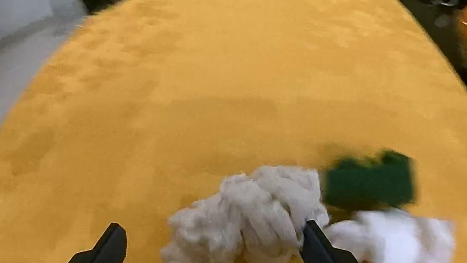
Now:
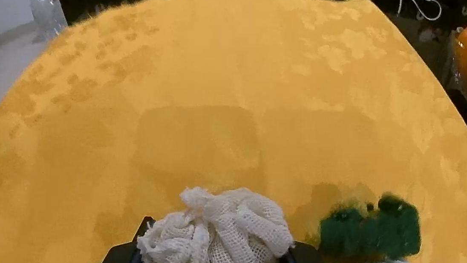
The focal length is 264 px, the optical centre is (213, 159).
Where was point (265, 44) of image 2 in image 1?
[277, 24]
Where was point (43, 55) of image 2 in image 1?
[68, 42]
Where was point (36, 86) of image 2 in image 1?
[63, 69]
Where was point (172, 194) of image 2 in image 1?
[191, 152]
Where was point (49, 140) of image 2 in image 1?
[77, 114]
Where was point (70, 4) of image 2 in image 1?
out of view
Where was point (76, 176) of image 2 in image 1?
[104, 142]
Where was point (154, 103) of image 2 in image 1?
[175, 78]
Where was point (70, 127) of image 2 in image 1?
[97, 101]
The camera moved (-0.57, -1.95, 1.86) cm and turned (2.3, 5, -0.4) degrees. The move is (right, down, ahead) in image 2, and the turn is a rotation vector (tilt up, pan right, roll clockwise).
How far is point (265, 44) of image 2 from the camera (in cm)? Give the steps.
Same point in image 1: (277, 24)
Lens distortion: too large to triangulate
Estimated depth ≈ 27.4 cm
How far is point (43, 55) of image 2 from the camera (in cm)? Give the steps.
Same point in image 1: (68, 42)
Lens distortion: too large to triangulate
Estimated depth ≈ 32.2 cm
